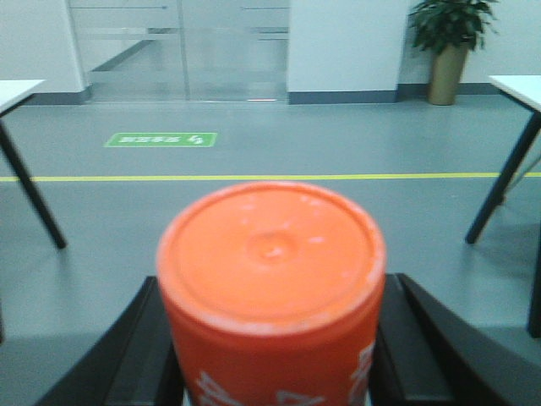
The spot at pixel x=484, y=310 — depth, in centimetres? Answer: 145.3 cm from the camera.
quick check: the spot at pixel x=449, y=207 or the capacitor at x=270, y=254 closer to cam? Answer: The capacitor at x=270, y=254.
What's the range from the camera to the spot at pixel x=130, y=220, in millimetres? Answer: That's 1999 mm.
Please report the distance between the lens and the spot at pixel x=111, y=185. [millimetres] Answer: I'd estimate 2329 mm.
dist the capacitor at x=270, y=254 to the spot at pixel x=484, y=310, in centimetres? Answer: Roughly 160.8 cm in a straight line.
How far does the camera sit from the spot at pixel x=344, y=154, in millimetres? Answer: The depth is 2657 mm.
